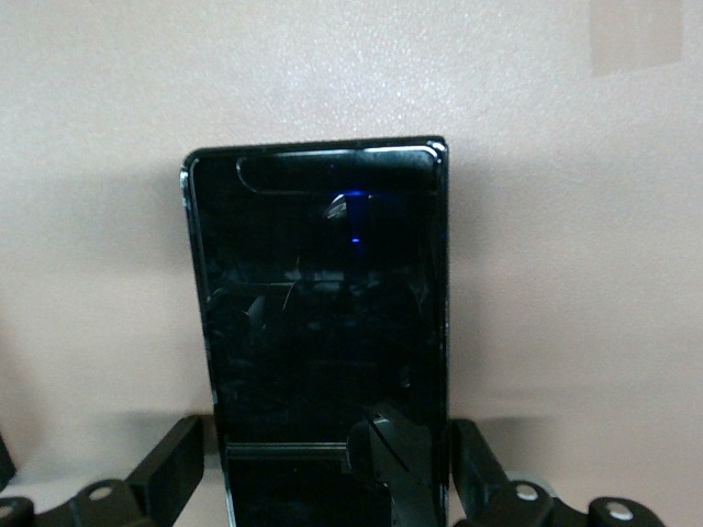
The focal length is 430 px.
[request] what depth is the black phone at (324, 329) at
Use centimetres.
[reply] 11.8 cm, roughly.
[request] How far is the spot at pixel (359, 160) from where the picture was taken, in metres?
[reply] It's 0.106 m away.
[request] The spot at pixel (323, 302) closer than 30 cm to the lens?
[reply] yes
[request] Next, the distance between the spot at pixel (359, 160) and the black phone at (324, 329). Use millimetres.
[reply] Looks like 47 mm.
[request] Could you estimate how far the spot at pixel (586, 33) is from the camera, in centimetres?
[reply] 11.0 cm from the camera.
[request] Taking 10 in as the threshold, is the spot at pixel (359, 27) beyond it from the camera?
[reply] no
